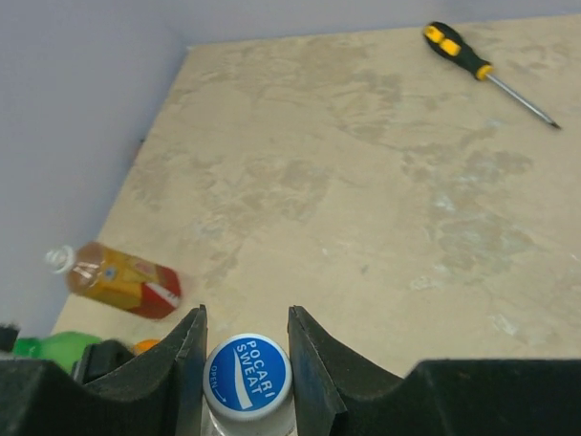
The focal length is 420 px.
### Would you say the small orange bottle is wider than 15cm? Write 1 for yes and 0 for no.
0

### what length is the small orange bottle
17.5cm

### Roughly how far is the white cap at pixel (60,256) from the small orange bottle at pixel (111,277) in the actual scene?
6.0cm

